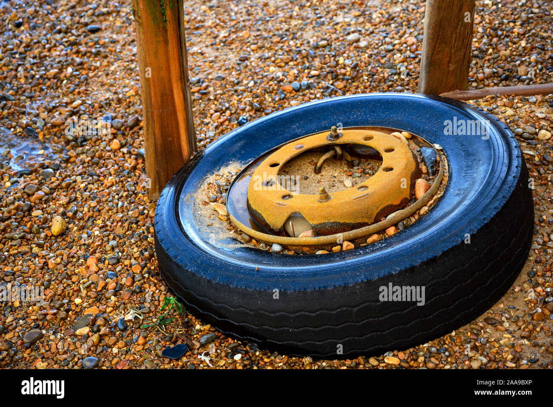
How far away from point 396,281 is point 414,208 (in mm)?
614

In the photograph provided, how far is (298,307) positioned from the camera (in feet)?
7.53

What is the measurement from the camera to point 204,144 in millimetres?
4547

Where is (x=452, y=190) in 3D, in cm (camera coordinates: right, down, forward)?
(101, -8, 274)

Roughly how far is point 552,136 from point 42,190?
414 centimetres

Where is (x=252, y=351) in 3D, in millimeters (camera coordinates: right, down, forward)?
(-129, 792, 2559)

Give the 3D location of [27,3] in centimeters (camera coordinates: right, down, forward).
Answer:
(-353, -283, 677)

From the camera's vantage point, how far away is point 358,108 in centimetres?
364

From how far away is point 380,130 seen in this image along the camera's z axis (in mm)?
3508

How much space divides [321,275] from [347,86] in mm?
3054

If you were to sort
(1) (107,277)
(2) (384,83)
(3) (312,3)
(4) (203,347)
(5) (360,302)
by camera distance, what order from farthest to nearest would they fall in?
(3) (312,3) > (2) (384,83) > (1) (107,277) > (4) (203,347) > (5) (360,302)

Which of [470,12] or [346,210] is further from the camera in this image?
[470,12]

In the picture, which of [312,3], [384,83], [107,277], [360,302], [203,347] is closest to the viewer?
[360,302]

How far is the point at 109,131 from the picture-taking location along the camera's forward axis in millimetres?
4828

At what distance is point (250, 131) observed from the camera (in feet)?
12.1

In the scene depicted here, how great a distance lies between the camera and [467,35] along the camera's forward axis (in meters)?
3.75

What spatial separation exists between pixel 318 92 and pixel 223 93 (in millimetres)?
1026

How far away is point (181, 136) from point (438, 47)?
2150 mm

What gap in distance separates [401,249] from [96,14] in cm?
610

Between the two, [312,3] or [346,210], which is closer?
[346,210]

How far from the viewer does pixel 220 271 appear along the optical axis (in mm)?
2525

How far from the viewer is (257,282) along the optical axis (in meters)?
2.39
